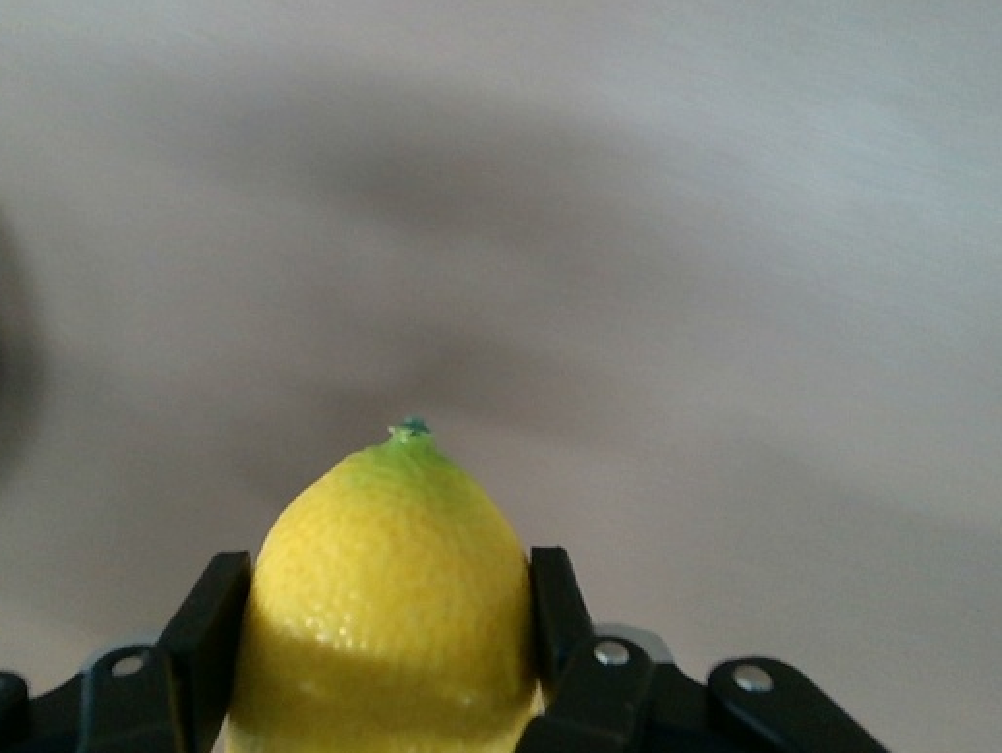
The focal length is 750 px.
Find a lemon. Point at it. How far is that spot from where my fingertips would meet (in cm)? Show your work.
Where the fingertips would meet: pixel (390, 577), depth ≈ 16.4 cm
Lemon: pixel (385, 651), depth ≈ 12.2 cm
Forward = object depth - fingertip depth = 12.2 - 16.4 = -4.2 cm
Right of the fingertips ≈ 0.2 cm
Down from the fingertips ≈ -0.3 cm
Straight-line distance = sqrt(forward^2 + right^2 + down^2) = sqrt((-4.2)^2 + 0.2^2 + (-0.3)^2) = 4.2 cm
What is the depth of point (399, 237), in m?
0.271
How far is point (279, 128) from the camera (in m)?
0.274
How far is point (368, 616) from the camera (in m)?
0.125
